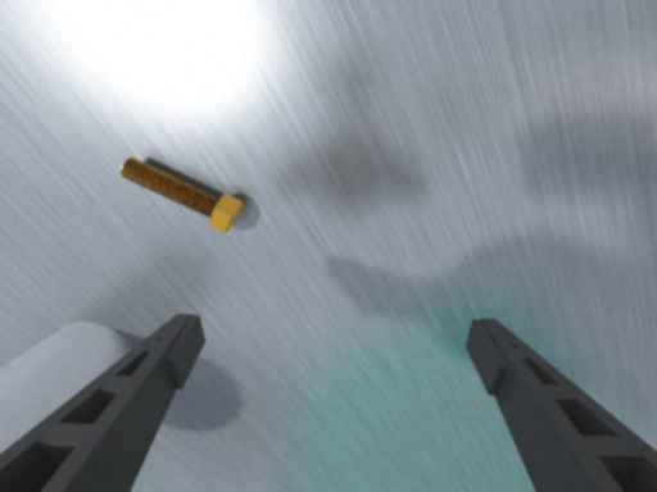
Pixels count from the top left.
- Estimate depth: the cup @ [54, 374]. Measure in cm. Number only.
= 15.1
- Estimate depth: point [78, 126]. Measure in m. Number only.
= 0.135
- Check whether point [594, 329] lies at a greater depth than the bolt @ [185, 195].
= yes
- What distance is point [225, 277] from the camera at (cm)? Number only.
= 16.4
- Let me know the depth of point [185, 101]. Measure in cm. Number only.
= 12.7
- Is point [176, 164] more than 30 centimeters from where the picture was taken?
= no
